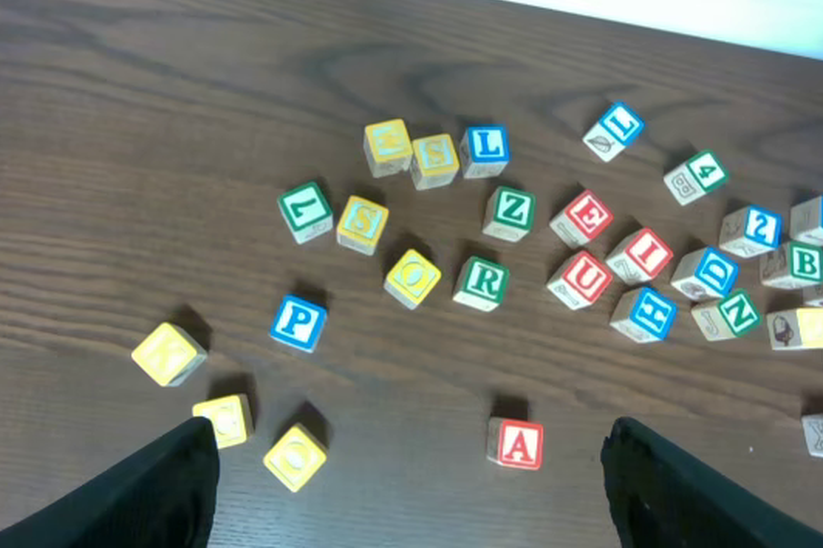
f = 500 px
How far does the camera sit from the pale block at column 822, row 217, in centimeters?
40.9 cm
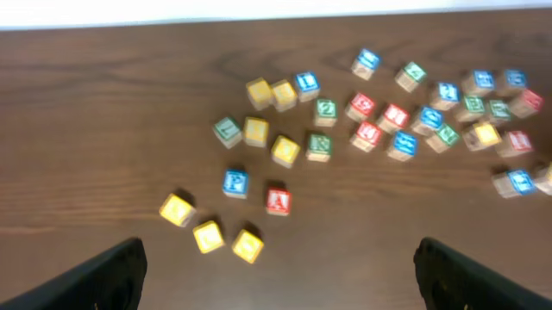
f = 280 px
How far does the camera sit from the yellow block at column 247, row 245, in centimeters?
36.5 cm
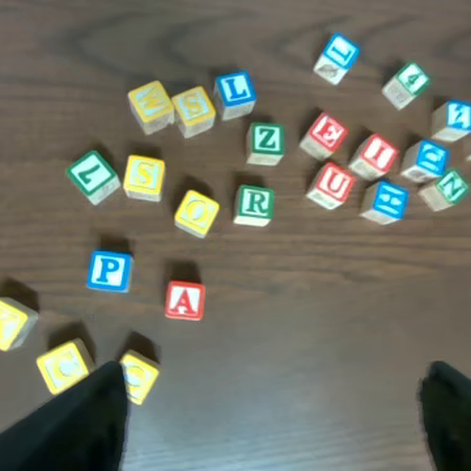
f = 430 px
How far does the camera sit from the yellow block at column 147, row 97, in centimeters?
36.8 cm
